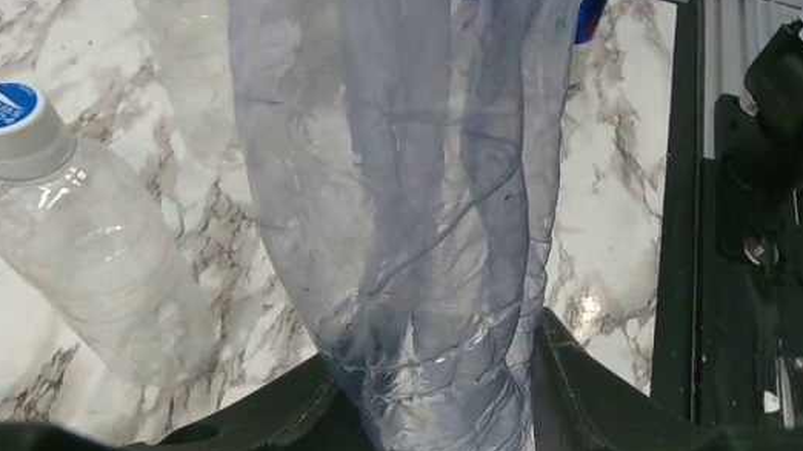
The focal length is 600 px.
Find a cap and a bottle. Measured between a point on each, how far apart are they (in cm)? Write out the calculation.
Cap: pixel (31, 143), depth ≈ 22.1 cm
Bottle: pixel (76, 222), depth ≈ 24.9 cm
Difference in the image plane ≈ 2.8 cm
Depth difference = 24.9 − 22.1 = 2.8 cm
Distance = √(difference in the image plane² + depth difference²) = √(2.8² + 2.8²) = 4.0 cm
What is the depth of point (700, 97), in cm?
61.3
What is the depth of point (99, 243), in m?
0.26
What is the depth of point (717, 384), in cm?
44.0
